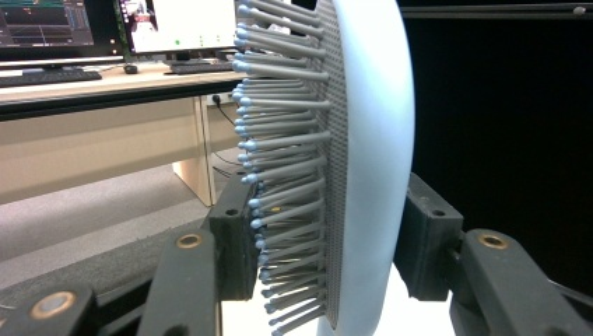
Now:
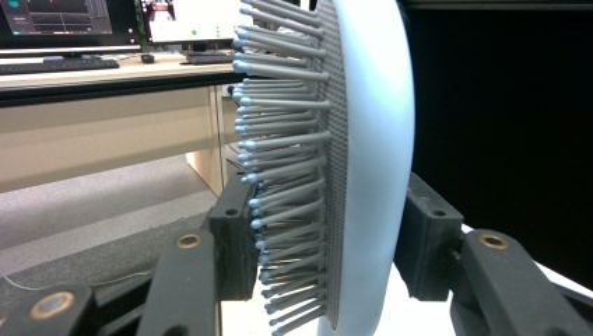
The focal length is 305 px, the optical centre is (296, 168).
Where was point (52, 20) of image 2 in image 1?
[31, 32]
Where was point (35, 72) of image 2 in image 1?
[15, 85]
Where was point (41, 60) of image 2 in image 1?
[20, 73]
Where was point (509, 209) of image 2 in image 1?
[489, 208]
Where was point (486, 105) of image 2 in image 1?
[463, 109]
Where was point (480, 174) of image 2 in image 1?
[460, 175]
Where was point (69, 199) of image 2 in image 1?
[52, 213]
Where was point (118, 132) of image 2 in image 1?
[102, 144]
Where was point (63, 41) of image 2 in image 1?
[43, 53]
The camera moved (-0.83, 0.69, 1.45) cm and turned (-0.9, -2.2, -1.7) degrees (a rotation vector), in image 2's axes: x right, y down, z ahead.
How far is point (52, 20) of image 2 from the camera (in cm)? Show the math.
In image 1: (31, 32)
Lens distortion: small
Corrected for the turn = (31, 32) rotated by (0.9, 2.2, 1.7) degrees = (53, 23)
Shift in y = 23 − 20 = 3 px, too small to triangulate
Estimated depth ≈ 136.9 cm
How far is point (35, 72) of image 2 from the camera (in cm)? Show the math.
In image 1: (15, 85)
Lens distortion: small
Corrected for the turn = (15, 85) rotated by (0.9, 2.2, 1.7) degrees = (37, 75)
Shift in y = 75 − 72 = 3 px, too small to triangulate
Estimated depth ≈ 116.2 cm
